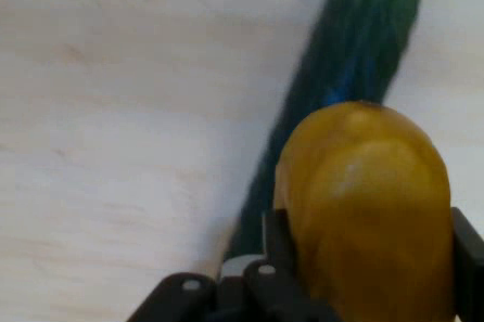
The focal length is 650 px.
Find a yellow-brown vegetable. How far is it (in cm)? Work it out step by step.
Position in the image: (363, 189)
Edges: (291, 226), (452, 222)
Apparent span = √((452 - 291)² + (226 - 222)²) = 161 px
Real span ≈ 3.9 cm
Distance = focal length × real span / apparent span = 650 × 3.9 / 161 = 15.7 cm
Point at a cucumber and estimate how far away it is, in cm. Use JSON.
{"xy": [360, 35], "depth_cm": 28.9}
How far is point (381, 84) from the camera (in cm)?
29.2
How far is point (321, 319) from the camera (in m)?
0.110
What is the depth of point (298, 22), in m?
0.308
